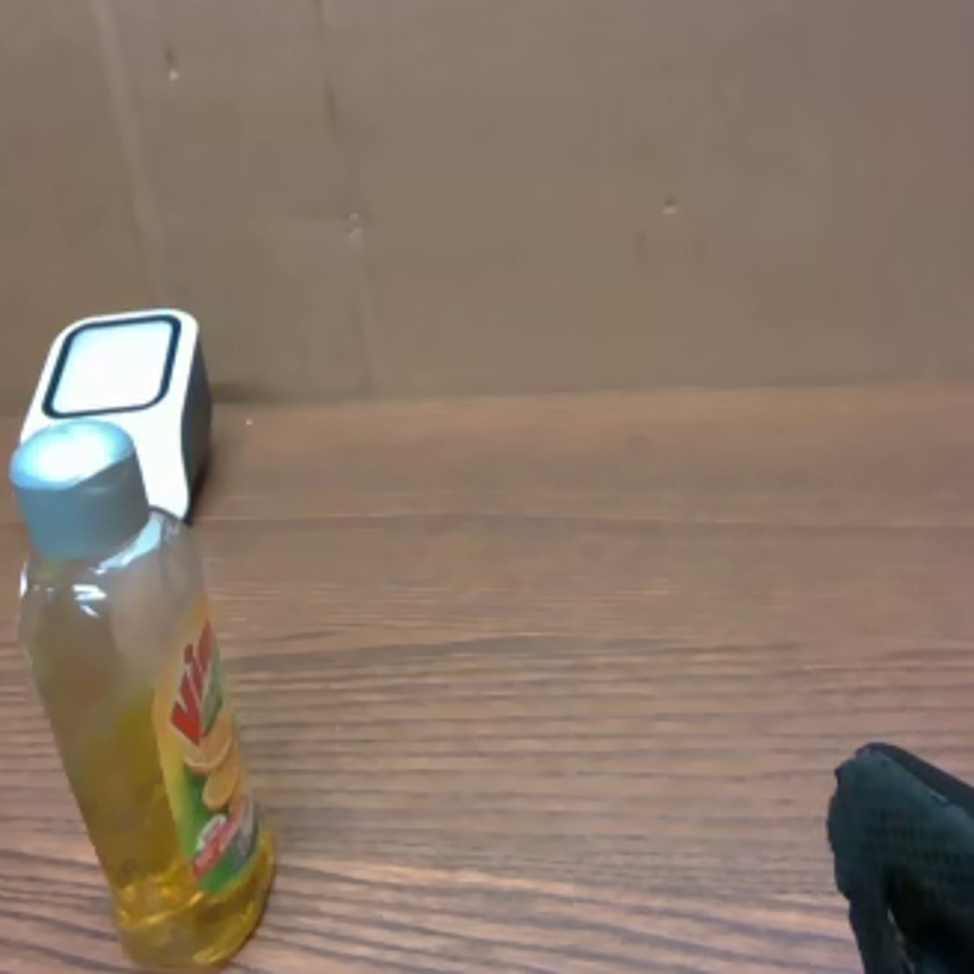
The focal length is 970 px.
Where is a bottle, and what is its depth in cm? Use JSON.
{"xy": [117, 619], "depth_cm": 24.2}
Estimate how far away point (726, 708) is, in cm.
35.3
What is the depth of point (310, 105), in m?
0.58
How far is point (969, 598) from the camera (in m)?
0.39
